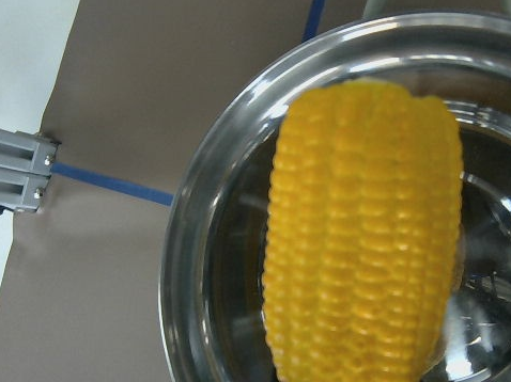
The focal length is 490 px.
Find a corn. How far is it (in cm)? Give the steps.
Pixel: (364, 210)
Endpoints: (265, 267), (450, 282)
Size in the image = √((450 − 265)² + (282 − 267)²) = 186 px
True size ≈ 4.9 cm
Distance from the camera = focal length × true size ÷ size in the image = 490 × 4.9 ÷ 186 = 12.9 cm
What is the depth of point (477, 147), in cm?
27.8
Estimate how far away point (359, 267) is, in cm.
12.3
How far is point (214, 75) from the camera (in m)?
0.408
